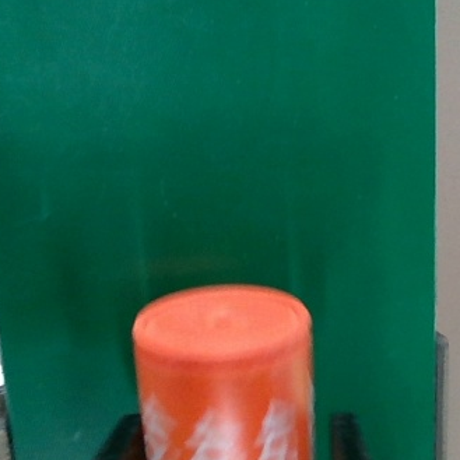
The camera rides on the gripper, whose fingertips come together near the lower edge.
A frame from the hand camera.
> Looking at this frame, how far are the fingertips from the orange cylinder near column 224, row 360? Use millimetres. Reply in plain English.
The Euclidean distance from the gripper fingertips to the orange cylinder near column 224, row 360 is 56 millimeters.
